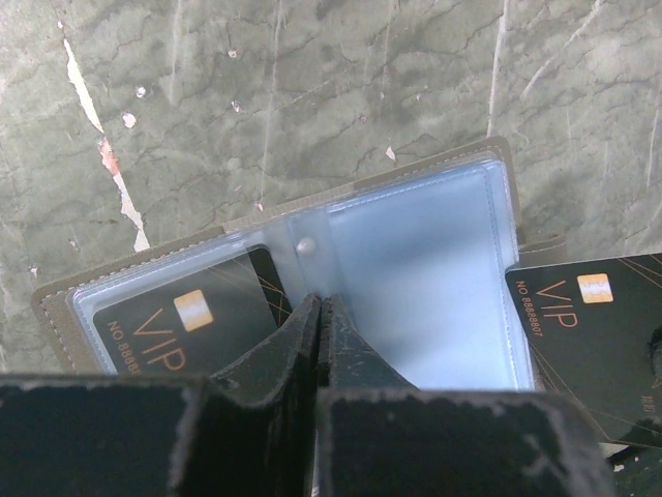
> From where this photo was taken, how far away is the surface at (302, 23)?
Estimated at 13.7 cm.
> what's the real distance the surface at (470, 373) to the surface at (302, 23)
13.3 cm or so.
> Give me the range from the camera to the surface at (392, 227).
The camera is 14.8 cm from the surface at (392, 227).
> Give me the direct distance from the surface at (212, 89) to the surface at (325, 38).
Roughly 3.9 cm in a straight line.
